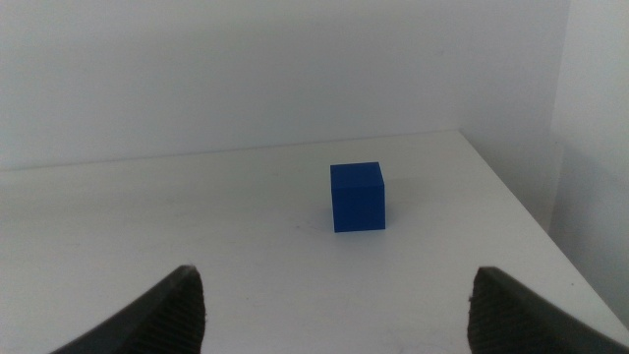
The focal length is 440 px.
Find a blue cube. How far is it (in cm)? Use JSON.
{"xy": [357, 177], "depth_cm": 44.4}
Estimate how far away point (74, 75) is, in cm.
61.6
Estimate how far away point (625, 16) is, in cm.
49.3
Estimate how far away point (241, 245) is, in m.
0.443
